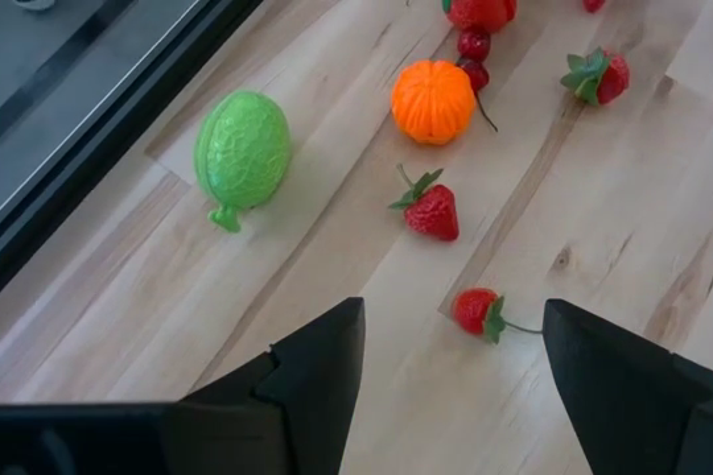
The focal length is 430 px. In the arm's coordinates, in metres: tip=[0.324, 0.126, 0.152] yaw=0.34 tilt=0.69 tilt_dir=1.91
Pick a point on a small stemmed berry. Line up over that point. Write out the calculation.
Small stemmed berry: at (478, 310)
Going straight down, the gripper lands at: (435, 358)
Offset right in the picture ~ 0.024 m
Offset up in the picture ~ 0.025 m
Picture right, in the arm's axes = (cos(yaw), sin(yaw)) = (cos(0.34), sin(0.34)) = (0.943, 0.333)
Picture up, in the arm's axes = (-sin(yaw), cos(yaw)) = (-0.333, 0.943)
Move = offset right * picture right + offset up * picture up = 0.024 * (0.943, 0.333) + 0.025 * (-0.333, 0.943) = (0.014, 0.032) m
Target = tip + move = (0.324, 0.126) + (0.014, 0.032) = (0.338, 0.158) m
Length of the move = sqrt(0.014**2 + 0.032**2) = 0.035 m
Lined up before moving (within 0.02 m)? 0.035 >= 0.02, so no
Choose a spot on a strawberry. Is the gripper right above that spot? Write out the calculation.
Strawberry: at (433, 213)
Going straight down, the gripper lands at: (435, 358)
Offset right in the picture ~ -0.001 m
Offset up in the picture ~ 0.078 m
Picture right, in the arm's axes = (cos(yaw), sin(yaw)) = (cos(0.34), sin(0.34)) = (0.943, 0.333)
Picture up, in the arm's axes = (-sin(yaw), cos(yaw)) = (-0.333, 0.943)
Move = offset right * picture right + offset up * picture up = -0.001 * (0.943, 0.333) + 0.078 * (-0.333, 0.943) = (-0.027, 0.073) m
Target = tip + move = (0.324, 0.126) + (-0.027, 0.073) = (0.297, 0.199) m
Length of the move = sqrt((-0.027)**2 + 0.073**2) = 0.078 m
Lined up (within 0.02 m)? 0.078 >= 0.02, so no
